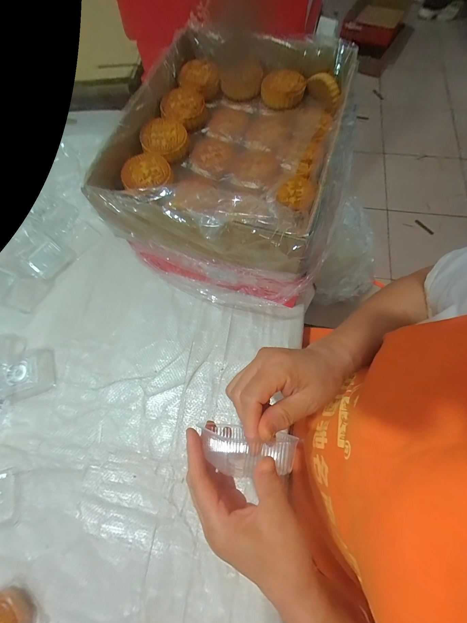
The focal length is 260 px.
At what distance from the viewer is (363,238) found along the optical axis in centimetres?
93.4

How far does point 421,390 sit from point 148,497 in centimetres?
38.5

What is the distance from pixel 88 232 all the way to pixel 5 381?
0.305 metres

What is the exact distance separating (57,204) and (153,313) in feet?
1.078

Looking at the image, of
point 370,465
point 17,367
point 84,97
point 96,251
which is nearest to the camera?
point 370,465

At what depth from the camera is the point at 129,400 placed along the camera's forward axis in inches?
16.62

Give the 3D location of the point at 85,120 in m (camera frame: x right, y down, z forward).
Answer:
(-0.363, -0.468, 0.631)

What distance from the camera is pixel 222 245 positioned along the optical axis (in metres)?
0.324

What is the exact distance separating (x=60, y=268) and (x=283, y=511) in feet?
1.781

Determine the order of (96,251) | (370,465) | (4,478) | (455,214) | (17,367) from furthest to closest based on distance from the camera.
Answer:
(455,214) > (96,251) > (17,367) > (4,478) > (370,465)

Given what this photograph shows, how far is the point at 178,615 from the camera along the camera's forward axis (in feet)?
1.077

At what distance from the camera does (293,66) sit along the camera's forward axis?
421 millimetres

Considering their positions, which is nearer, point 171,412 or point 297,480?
point 297,480

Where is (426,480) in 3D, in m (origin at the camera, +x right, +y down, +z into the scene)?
(0.118, 0.103, 0.158)

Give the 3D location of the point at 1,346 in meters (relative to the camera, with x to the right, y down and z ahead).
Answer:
(-0.412, 0.061, 0.458)

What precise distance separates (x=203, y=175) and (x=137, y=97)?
13.7 centimetres

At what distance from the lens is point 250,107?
435 millimetres

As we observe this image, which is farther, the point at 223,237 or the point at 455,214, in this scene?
the point at 455,214

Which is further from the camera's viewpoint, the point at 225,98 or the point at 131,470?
the point at 225,98

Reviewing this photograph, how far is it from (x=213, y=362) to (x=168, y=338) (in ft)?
0.306

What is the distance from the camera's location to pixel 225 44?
0.454 m

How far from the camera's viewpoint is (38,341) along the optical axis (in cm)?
46.1

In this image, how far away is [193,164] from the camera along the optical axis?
1.335 feet
